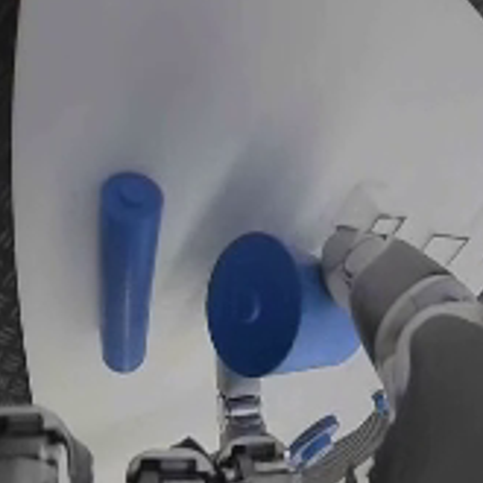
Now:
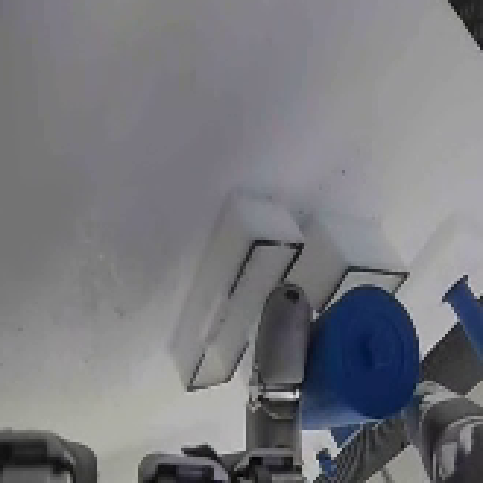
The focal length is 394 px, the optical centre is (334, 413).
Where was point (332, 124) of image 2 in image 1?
[426, 131]
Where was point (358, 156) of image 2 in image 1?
[439, 151]
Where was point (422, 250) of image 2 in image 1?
[474, 217]
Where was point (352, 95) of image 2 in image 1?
[441, 112]
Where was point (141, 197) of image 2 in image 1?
[309, 180]
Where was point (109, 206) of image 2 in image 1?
[290, 185]
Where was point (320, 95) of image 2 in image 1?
[422, 113]
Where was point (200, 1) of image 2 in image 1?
[367, 60]
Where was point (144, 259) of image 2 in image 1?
[300, 222]
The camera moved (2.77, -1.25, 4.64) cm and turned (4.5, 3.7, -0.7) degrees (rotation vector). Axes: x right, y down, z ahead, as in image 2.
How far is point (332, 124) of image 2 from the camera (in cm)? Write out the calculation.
Same point in image 1: (426, 131)
Lens distortion: too large to triangulate
Depth by eye ≈ 9.4 cm
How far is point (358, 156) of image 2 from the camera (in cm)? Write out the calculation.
Same point in image 1: (439, 151)
Lens distortion: too large to triangulate
Depth by eye ≈ 10.9 cm
